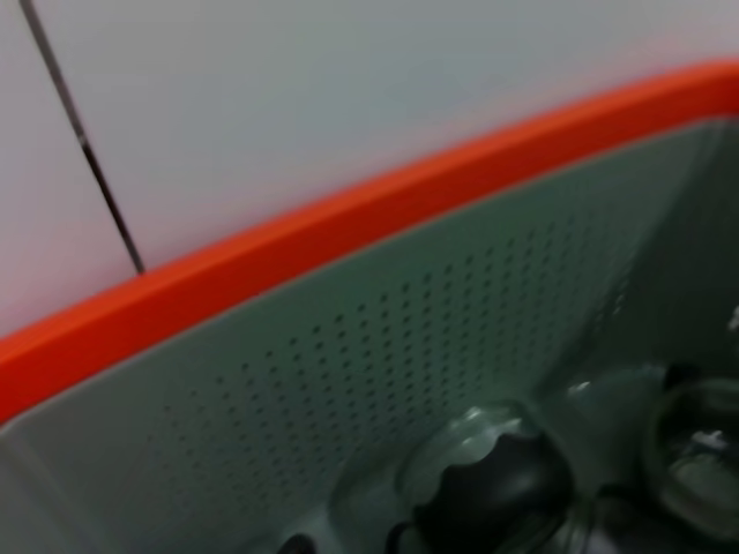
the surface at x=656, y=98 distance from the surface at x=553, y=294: 10 cm
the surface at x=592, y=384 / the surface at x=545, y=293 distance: 10 cm
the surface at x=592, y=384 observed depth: 40 cm
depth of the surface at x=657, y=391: 39 cm
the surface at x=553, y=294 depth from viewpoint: 34 cm
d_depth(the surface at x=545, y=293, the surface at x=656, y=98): 6 cm
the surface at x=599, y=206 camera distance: 31 cm
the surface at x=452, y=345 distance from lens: 33 cm
